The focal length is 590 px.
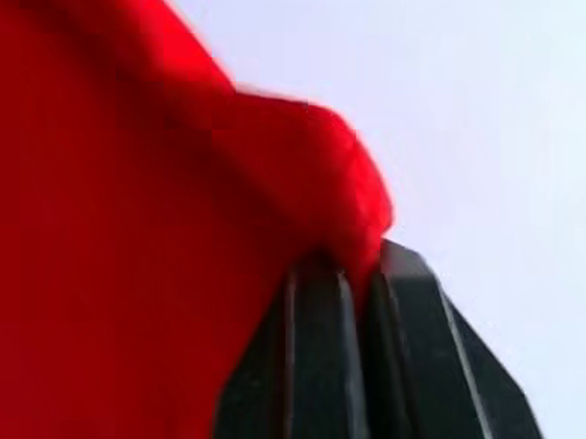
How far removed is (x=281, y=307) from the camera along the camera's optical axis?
0.243 feet

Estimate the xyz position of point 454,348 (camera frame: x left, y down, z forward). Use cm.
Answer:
(-1.9, 1.5, 6.8)

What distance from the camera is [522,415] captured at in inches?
2.52

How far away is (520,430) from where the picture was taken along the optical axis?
2.46 inches

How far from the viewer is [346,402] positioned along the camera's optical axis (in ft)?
0.205

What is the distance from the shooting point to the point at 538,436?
63 mm

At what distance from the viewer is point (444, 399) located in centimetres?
6.3

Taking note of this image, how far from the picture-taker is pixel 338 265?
0.264 ft

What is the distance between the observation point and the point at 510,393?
66 millimetres

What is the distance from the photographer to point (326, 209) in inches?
3.21
